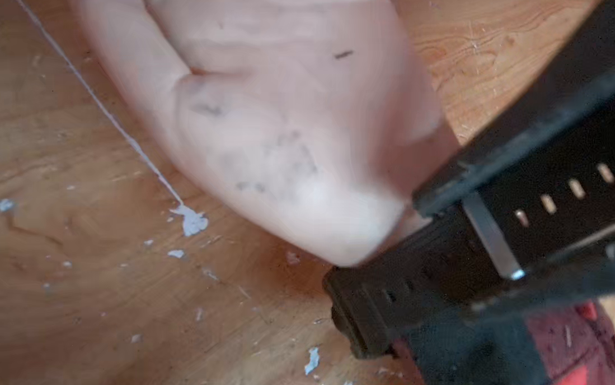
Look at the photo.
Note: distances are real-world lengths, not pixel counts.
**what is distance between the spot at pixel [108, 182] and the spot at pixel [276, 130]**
3.6 inches

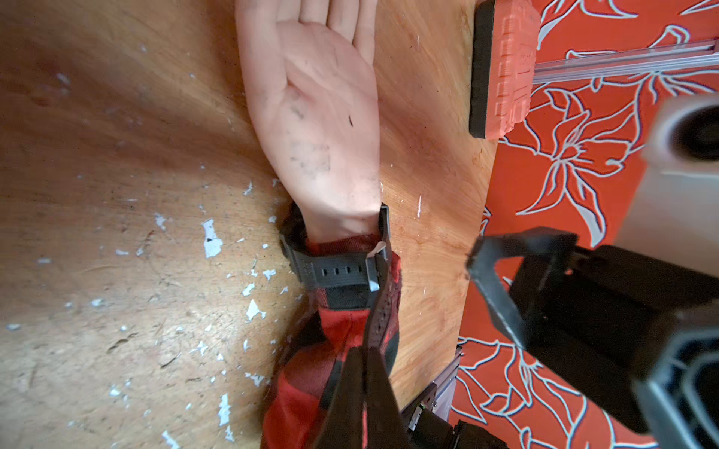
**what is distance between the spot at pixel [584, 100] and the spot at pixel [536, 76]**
5.0 inches

